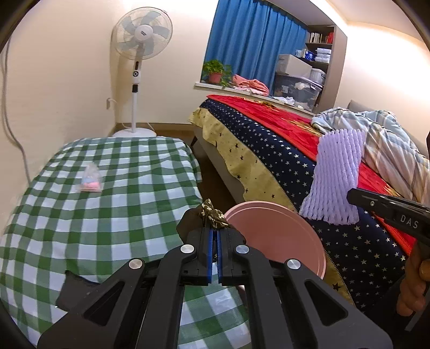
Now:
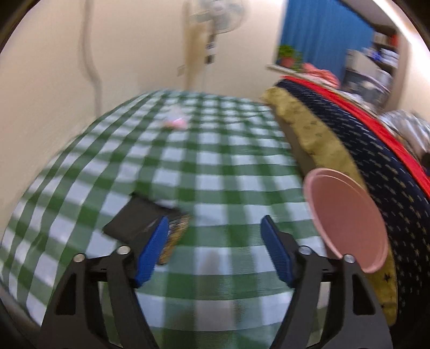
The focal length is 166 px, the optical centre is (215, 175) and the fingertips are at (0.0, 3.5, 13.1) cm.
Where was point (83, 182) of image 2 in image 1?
[30, 266]
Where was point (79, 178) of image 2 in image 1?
[26, 262]
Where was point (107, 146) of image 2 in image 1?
[39, 223]
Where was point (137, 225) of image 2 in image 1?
[76, 300]
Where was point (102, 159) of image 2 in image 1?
[38, 239]
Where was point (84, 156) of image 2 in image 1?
[24, 238]
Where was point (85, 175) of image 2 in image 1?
[29, 258]
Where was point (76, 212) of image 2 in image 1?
[34, 293]
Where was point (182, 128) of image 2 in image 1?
[97, 191]
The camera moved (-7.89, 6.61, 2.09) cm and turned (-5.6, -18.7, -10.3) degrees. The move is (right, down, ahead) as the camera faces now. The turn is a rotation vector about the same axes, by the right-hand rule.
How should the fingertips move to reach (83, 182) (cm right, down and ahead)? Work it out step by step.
Same point in image 1: (30, 266)
Lens distortion: too large to triangulate
Estimated depth ≈ 18.1 cm
Right of the camera ≈ -18.6 cm
Down from the camera ≈ 1.0 cm
From the fingertips = (right, down, depth) − fingertips = (-18.6, 1.0, 18.1) − (0.0, 3.5, 13.1) = (-18.6, -2.5, 5.0) cm
If I closed now, would that point be between the fingertips? no
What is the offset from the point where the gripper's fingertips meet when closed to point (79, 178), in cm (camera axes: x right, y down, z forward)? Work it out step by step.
Same point in image 1: (26, 262)
Lens distortion: too large to triangulate
Estimated depth ≈ 18.2 cm
Right of the camera ≈ -19.7 cm
Down from the camera ≈ 0.4 cm
From the fingertips = (right, down, depth) − fingertips = (-19.7, 0.4, 18.2) − (0.0, 3.5, 13.1) = (-19.7, -3.1, 5.1) cm
If I closed now, would that point be between the fingertips? no
